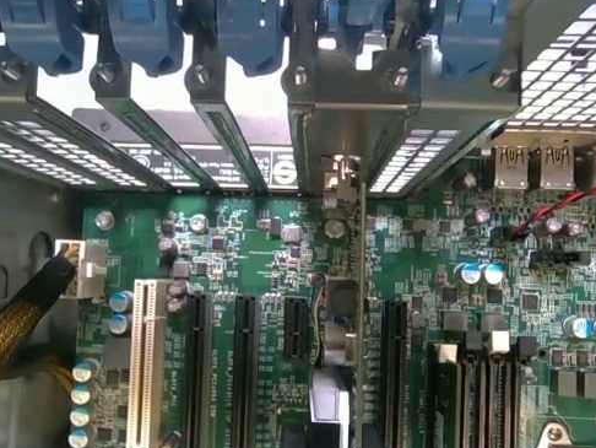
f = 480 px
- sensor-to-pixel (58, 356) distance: 19.1 centimetres.
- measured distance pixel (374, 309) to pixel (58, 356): 13.2 centimetres.
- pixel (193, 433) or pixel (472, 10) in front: Pixel (472, 10).
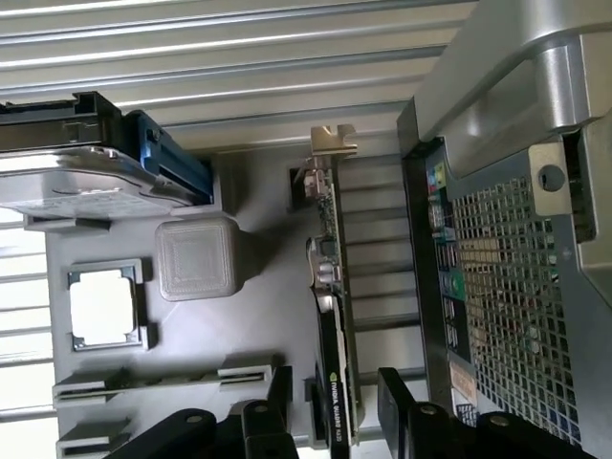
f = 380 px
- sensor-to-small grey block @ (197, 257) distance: 13.4 centimetres.
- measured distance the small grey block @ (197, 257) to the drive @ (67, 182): 6.6 centimetres.
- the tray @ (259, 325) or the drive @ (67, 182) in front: The drive.
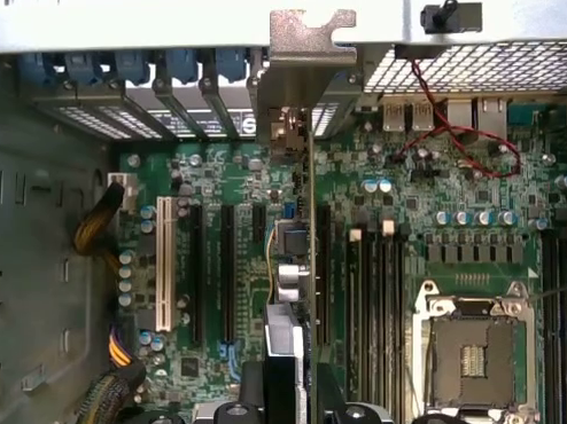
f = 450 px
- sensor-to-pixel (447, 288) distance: 29.9 centimetres.
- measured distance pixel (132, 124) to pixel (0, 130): 7.7 centimetres.
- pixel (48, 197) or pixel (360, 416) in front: Pixel (360, 416).
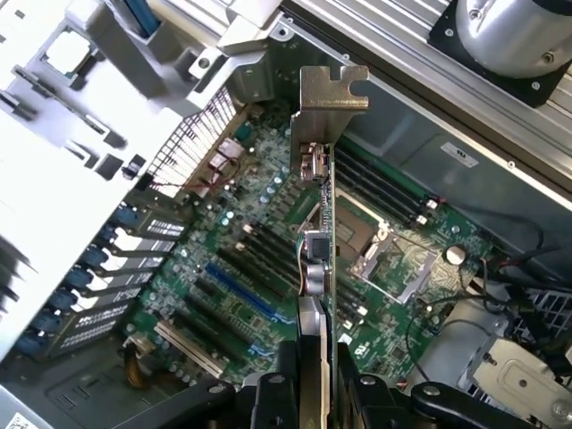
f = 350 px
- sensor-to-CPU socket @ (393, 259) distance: 38.1 centimetres.
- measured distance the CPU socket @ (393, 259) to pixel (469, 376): 13.0 centimetres.
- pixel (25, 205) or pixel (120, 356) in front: Pixel (120, 356).
